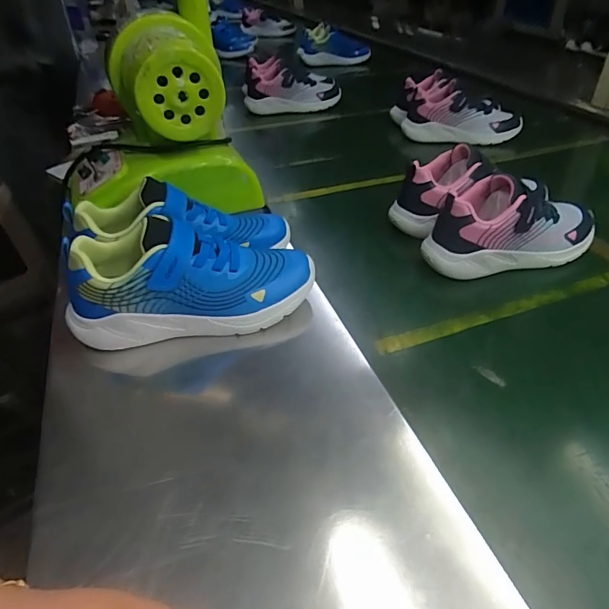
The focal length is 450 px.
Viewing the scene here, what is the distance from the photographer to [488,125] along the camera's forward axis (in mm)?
830

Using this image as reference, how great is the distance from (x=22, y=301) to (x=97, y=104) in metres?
0.87

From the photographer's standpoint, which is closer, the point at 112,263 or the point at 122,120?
the point at 112,263

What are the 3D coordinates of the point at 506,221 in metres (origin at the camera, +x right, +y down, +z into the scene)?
(0.222, -0.091, 0.487)

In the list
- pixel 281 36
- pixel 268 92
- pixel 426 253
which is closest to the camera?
pixel 426 253

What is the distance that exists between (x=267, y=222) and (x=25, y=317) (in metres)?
1.33

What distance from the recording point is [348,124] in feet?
3.39

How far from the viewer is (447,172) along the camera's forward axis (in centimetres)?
59.8

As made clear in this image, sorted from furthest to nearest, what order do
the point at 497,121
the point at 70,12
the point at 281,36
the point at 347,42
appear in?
1. the point at 281,36
2. the point at 70,12
3. the point at 347,42
4. the point at 497,121

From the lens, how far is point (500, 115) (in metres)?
0.83

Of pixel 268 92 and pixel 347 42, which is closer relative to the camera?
pixel 268 92

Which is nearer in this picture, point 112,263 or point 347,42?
point 112,263

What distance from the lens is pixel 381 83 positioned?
1.33 meters

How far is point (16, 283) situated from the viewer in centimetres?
146.9

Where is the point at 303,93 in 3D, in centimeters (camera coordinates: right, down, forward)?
(-0.2, -48.1, 100.8)

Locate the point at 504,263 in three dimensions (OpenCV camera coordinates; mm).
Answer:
(233, -48, 519)

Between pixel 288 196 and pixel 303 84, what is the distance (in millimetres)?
433

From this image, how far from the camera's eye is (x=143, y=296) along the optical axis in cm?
38.5

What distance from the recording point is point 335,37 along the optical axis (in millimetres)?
1349

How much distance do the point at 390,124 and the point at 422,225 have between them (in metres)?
0.48

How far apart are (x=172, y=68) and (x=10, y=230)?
1219mm

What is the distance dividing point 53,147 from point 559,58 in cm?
182.1

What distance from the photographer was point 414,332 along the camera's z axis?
462 millimetres
